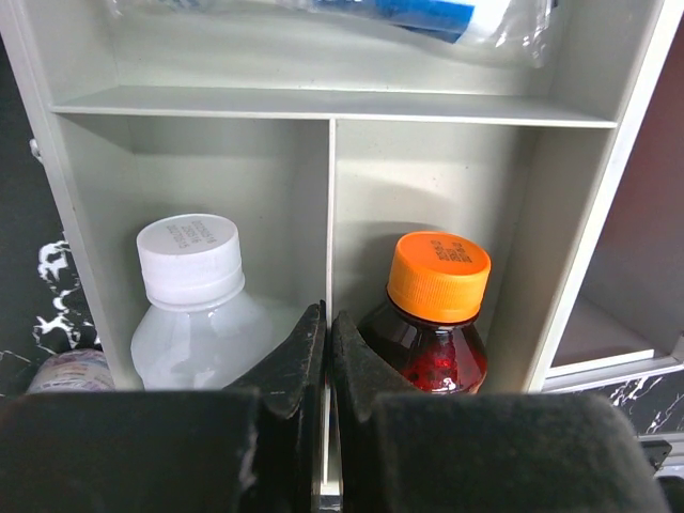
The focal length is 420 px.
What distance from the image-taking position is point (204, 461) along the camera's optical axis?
0.099 ft

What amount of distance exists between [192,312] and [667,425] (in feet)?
2.194

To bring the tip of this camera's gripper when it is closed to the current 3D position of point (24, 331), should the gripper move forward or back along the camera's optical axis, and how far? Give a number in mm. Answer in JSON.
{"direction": "forward", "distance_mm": 141}

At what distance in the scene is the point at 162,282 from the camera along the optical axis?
0.476ft

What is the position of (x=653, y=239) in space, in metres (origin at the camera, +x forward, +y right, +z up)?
(0.285, 0.220, 0.013)

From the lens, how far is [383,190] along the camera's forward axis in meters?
0.170

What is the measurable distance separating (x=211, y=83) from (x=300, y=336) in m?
0.101

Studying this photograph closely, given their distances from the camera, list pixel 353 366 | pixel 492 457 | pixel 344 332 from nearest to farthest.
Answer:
pixel 492 457 → pixel 353 366 → pixel 344 332

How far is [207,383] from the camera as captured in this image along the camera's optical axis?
153mm

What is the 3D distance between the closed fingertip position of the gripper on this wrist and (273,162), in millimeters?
62

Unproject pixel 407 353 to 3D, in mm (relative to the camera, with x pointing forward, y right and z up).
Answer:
(158, 28, -35)

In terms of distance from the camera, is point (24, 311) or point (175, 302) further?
point (24, 311)

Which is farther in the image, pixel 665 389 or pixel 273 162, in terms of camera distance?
pixel 665 389

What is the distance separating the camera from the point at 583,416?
3.2cm

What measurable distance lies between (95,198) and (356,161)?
0.312 ft

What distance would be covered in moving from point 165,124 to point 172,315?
2.89 inches

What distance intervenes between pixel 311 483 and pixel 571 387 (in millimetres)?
261

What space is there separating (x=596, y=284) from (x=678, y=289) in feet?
0.206

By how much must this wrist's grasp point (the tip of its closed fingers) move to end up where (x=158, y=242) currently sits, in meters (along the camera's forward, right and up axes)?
(-0.001, -0.061, 0.025)

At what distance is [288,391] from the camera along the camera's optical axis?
7.4 centimetres

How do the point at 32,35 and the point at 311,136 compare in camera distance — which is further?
the point at 311,136

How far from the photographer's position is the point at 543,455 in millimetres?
30

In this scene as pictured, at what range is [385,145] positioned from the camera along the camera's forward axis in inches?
6.48

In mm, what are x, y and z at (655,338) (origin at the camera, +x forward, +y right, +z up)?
(295, 229, -56)

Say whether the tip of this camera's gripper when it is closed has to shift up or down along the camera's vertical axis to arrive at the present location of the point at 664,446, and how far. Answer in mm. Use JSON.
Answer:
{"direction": "down", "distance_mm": 234}

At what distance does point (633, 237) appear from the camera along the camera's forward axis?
30.0 centimetres

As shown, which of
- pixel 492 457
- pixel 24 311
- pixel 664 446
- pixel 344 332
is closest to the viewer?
pixel 492 457
